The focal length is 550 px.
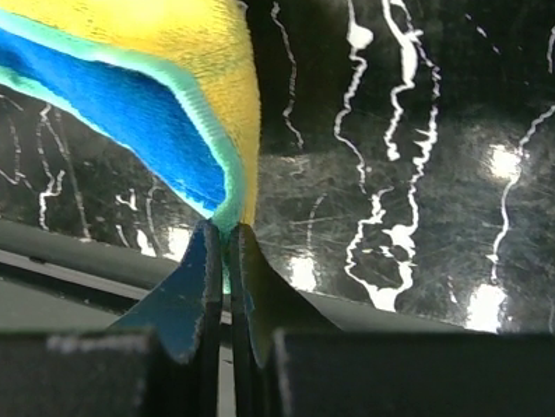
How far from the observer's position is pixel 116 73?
167 millimetres

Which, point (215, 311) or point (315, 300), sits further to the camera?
point (315, 300)

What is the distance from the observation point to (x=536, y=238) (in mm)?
173

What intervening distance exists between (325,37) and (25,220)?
0.186 metres

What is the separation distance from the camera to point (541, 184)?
16.3 cm

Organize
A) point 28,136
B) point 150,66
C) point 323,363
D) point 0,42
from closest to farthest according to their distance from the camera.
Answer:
point 323,363 < point 150,66 < point 0,42 < point 28,136

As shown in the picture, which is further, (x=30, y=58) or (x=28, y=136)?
(x=28, y=136)

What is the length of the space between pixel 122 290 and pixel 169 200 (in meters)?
0.078

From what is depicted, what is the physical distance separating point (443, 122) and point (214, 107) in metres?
0.068

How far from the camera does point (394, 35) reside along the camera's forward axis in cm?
15.6

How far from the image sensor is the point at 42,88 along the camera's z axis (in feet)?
0.668

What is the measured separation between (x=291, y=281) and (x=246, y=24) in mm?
102

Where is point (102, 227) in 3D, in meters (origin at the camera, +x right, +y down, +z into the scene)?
(-0.081, 0.009, 0.248)

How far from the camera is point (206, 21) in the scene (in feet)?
0.497

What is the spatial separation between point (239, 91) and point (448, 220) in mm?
79

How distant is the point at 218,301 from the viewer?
95mm

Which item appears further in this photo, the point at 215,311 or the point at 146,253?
the point at 146,253

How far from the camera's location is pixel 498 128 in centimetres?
15.9

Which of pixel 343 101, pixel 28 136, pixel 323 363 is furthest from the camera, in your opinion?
pixel 28 136

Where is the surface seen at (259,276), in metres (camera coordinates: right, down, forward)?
(-0.004, 0.013, 0.105)

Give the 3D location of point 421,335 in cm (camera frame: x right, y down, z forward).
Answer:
(0.9, 0.8, 3.6)

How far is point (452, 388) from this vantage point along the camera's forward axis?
34 mm

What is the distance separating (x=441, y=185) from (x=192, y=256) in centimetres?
9.2
